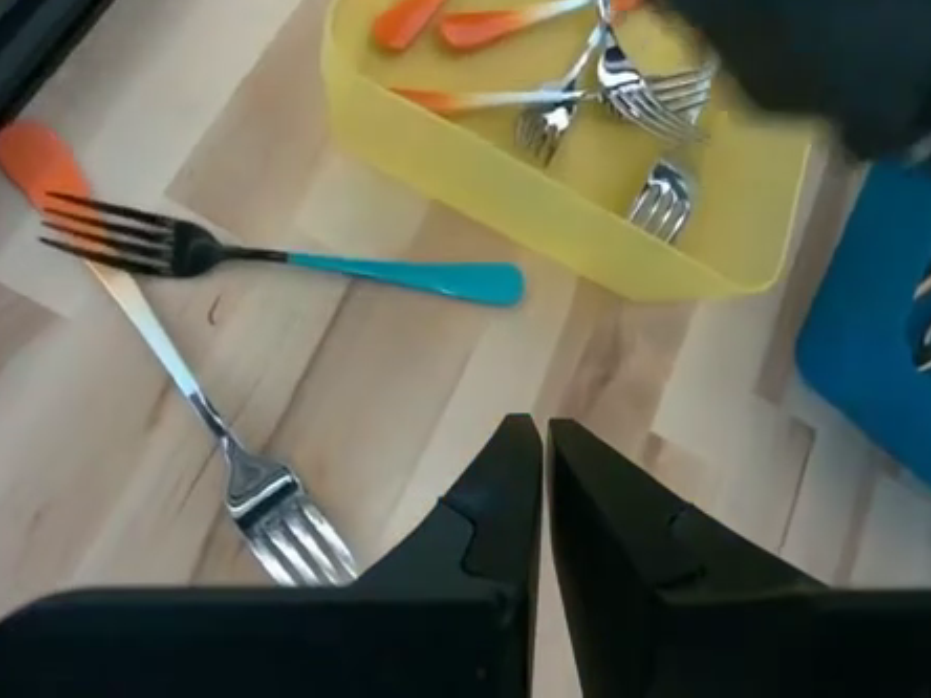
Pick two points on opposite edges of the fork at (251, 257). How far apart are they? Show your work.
Real span ≈ 17.4 cm
Endpoints: (44, 225), (519, 299)
Span in pixels = sqrt((519 - 44)^2 + (299 - 225)^2) = 481 px
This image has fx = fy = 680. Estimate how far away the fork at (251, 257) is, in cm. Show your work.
Depth = focal length * real span / span in pixels = 680 * 17.4 / 481 = 24.6 cm
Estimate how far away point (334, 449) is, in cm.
25.2
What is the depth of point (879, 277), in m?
0.30
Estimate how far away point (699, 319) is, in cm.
32.1
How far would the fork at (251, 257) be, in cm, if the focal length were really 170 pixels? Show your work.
Depth = focal length * real span / span in pixels = 170 * 17.4 / 481 = 6.1 cm
